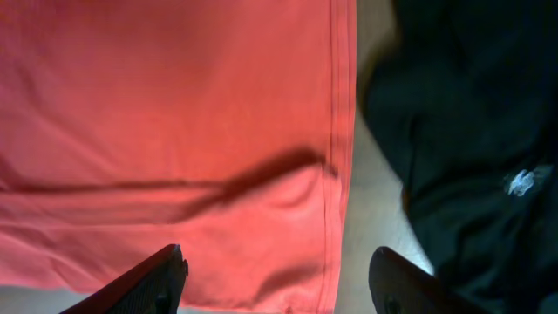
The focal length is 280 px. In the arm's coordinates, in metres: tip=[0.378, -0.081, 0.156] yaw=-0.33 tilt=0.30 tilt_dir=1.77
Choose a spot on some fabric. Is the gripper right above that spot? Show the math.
Fabric: pixel (177, 99)
Where the gripper would land: (306, 162)
Gap right in the image ≈ -0.125 m
Gap up in the image ≈ 0.057 m
Image right, in the arm's axes = (cos(yaw), sin(yaw)) = (cos(-0.33), sin(-0.33)) = (0.946, -0.324)
Image up, in the arm's axes = (-sin(yaw), cos(yaw)) = (0.324, 0.946)
Move = gap right * image right + gap up * image up = -0.125 * (0.946, -0.324) + 0.057 * (0.324, 0.946) = (-0.100, 0.094) m
New position = tip + move = (0.378, -0.081) + (-0.100, 0.094) = (0.278, 0.013) m
Length of the move = sqrt((-0.100)^2 + 0.094^2) = 0.137 m
Lined up (within 0.02 m)? 0.137 >= 0.02, so no
